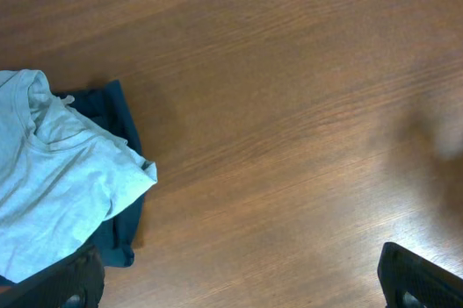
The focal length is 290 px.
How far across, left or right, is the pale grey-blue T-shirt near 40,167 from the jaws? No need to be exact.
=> 10 inches left.
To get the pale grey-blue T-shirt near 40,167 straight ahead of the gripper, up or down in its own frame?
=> Down.
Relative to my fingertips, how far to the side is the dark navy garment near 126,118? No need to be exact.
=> 7 inches left.
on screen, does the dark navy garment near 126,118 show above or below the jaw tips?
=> Above.
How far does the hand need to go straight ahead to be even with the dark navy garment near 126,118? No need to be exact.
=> 13 inches.
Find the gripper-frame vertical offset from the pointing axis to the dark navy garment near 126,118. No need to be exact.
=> 2 inches down.
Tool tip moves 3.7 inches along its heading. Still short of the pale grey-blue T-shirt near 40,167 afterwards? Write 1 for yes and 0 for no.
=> 1
